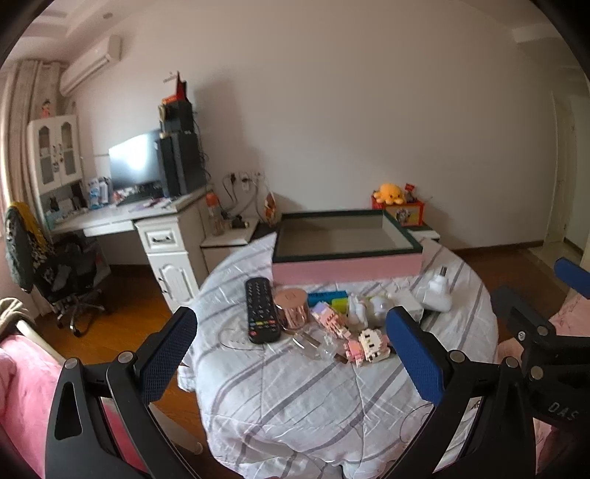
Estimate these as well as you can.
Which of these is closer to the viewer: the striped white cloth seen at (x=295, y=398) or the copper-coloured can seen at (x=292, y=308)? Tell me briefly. The striped white cloth is the nearer one.
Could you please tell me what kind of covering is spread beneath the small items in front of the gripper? A pale, striped, quilted cloth
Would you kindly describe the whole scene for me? A black gripper with blue pads is reaching towards a cloth-covered surface that holds a remote control, an open box and various small items. Behind it is a room with a wooden floor and plain pale walls. On the left, a desk with a monitor stands near an office chair, with an air conditioner high on the wall.
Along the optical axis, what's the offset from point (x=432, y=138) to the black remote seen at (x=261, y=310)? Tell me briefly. Depth difference is -944 millimeters.
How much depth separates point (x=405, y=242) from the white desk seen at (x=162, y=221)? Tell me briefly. That's about 585 millimeters.
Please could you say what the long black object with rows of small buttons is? It is a remote control.
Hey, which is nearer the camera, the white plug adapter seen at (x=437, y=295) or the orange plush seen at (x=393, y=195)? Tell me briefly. The closer one is the white plug adapter.
